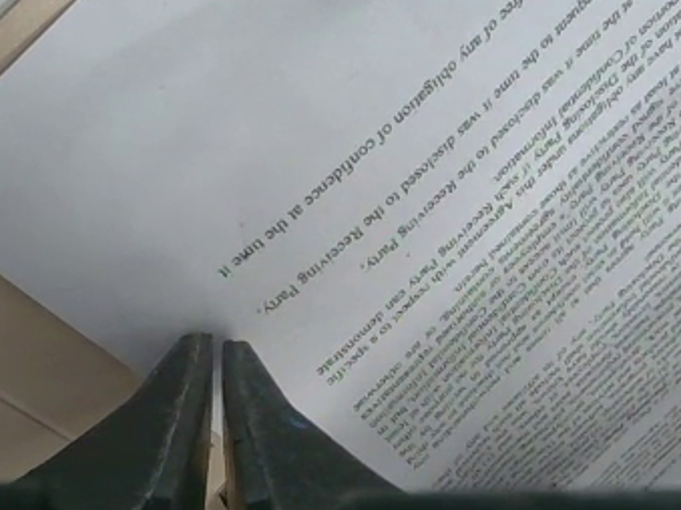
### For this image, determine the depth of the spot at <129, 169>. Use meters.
about 0.124 meters

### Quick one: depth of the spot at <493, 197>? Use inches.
about 6.8 inches

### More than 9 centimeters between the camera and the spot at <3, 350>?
yes

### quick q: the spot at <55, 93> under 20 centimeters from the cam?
yes

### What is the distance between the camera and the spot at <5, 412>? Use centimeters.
about 13.1 centimeters

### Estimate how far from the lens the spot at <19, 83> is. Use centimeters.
about 10.6 centimeters

